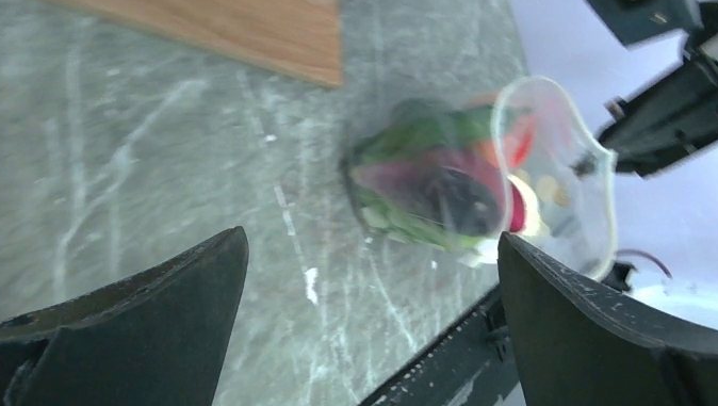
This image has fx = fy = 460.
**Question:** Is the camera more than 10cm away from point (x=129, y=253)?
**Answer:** Yes.

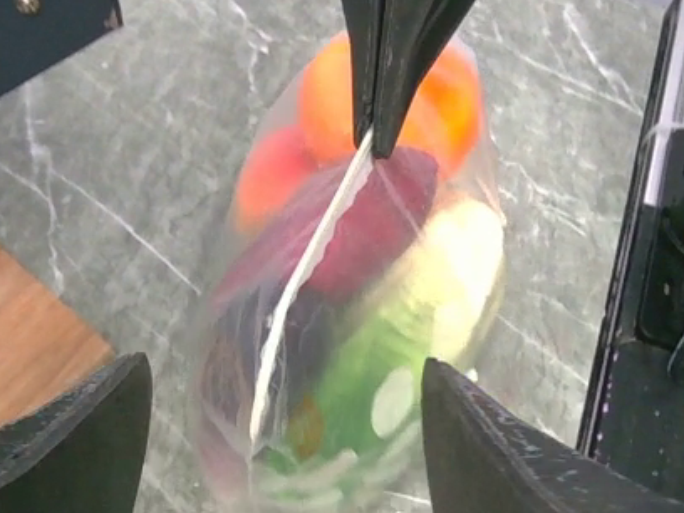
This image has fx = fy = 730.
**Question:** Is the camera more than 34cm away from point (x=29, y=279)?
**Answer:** Yes.

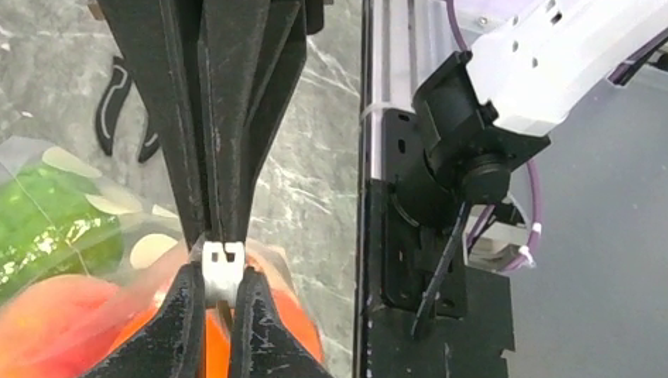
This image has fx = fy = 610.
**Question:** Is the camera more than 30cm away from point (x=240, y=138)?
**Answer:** No.

